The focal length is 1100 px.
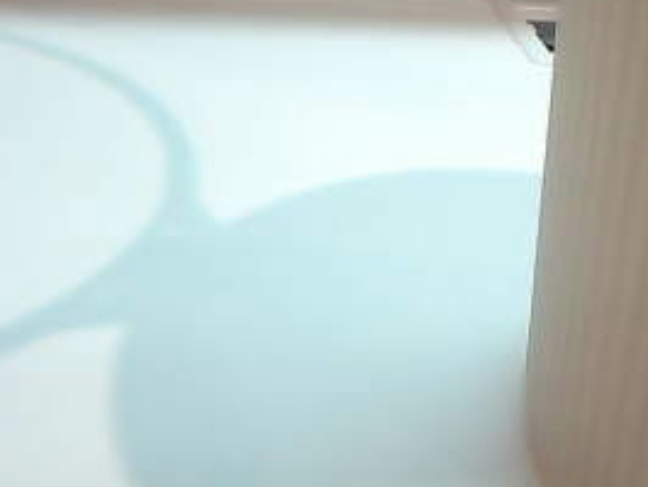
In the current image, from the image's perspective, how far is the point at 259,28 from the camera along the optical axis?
2.142ft

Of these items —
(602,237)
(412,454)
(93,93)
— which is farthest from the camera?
(93,93)

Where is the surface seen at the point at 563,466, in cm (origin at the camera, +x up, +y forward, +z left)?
(-6.4, 31.4, -6.8)

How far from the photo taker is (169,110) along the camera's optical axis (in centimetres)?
55.1

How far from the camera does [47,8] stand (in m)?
0.659

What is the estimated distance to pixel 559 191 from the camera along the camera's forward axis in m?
0.288

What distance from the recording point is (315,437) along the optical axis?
0.352 metres

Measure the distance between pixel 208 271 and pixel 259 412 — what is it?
0.084m

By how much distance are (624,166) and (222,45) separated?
0.408 metres

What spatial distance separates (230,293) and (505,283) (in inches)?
4.13

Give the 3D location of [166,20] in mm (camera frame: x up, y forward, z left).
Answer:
(128, 655, 89)

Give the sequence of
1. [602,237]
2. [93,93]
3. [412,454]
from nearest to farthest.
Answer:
[602,237]
[412,454]
[93,93]

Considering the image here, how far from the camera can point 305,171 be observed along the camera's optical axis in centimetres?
50.4

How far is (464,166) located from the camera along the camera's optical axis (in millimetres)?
514

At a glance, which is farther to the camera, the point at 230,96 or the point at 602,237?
the point at 230,96

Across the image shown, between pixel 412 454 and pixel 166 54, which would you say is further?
pixel 166 54

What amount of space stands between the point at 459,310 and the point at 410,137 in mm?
148

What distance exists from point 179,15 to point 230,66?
7.9cm

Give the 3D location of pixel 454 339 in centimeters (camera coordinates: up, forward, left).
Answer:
(-3.5, 39.7, -4.6)

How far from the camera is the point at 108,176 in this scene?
1.616 feet

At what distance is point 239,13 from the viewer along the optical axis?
67.1 cm
